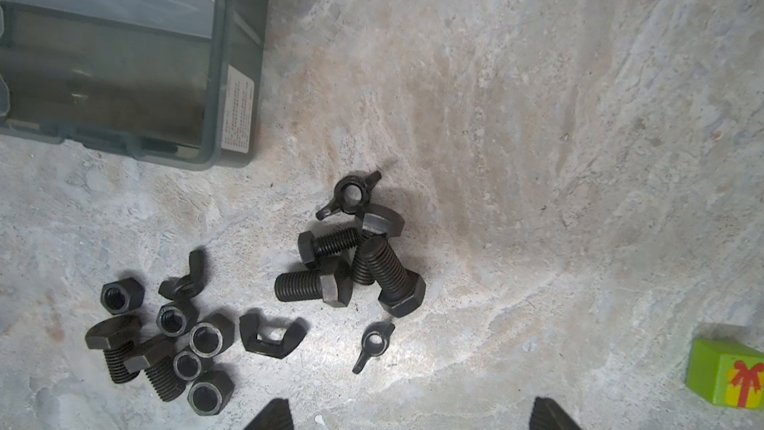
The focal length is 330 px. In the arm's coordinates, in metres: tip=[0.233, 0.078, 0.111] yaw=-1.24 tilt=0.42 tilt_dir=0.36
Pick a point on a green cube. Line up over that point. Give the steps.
Green cube: at (731, 371)
Spot straight below the gripper: (417, 305)
Offset right in the picture ≈ 0.175 m
Offset up in the picture ≈ -0.027 m
Picture right, in the arm's axes = (cos(yaw), sin(yaw)) = (cos(-1.24), sin(-1.24)) = (0.325, -0.946)
Picture up, in the arm's axes = (-sin(yaw), cos(yaw)) = (0.946, 0.325)
Move = offset right · picture right + offset up · picture up = 0.175 · (0.325, -0.946) + (-0.027) · (0.946, 0.325) = (0.031, -0.174) m
Goal = tip + move = (0.233, 0.078) + (0.031, -0.174) = (0.264, -0.096) m
Length of the move = √(0.031² + (-0.174)²) = 0.177 m
Lined up before the move (within 0.02 m)? 0.177 ≥ 0.02, so no
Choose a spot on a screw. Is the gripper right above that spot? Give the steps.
Screw: at (316, 247)
Spot straight below the gripper: (417, 305)
Offset right in the picture ≈ -0.057 m
Offset up in the picture ≈ 0.033 m
Picture right, in the arm's axes = (cos(yaw), sin(yaw)) = (cos(-1.24), sin(-1.24)) = (0.325, -0.946)
Picture up, in the arm's axes = (-sin(yaw), cos(yaw)) = (0.946, 0.325)
Move = offset right · picture right + offset up · picture up = -0.057 · (0.325, -0.946) + 0.033 · (0.946, 0.325) = (0.013, 0.065) m
Goal = tip + move = (0.233, 0.078) + (0.013, 0.065) = (0.246, 0.143) m
Length of the move = √(0.013² + 0.065²) = 0.066 m
Lined up (within 0.02 m)? 0.066 ≥ 0.02, so no
